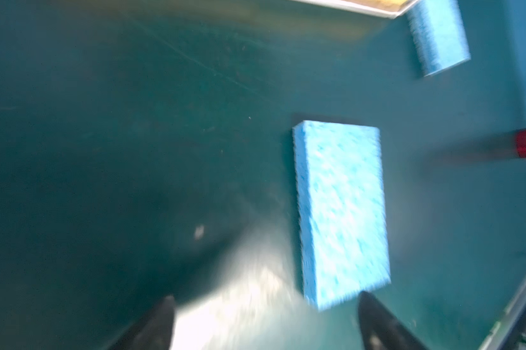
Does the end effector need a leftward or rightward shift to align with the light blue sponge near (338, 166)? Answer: Right.
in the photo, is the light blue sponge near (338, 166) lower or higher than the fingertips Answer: Higher.
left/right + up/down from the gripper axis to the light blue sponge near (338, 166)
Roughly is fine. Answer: Right: 6 centimetres; up: 2 centimetres.
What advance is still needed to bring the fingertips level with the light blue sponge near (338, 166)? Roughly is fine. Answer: ~9 centimetres.
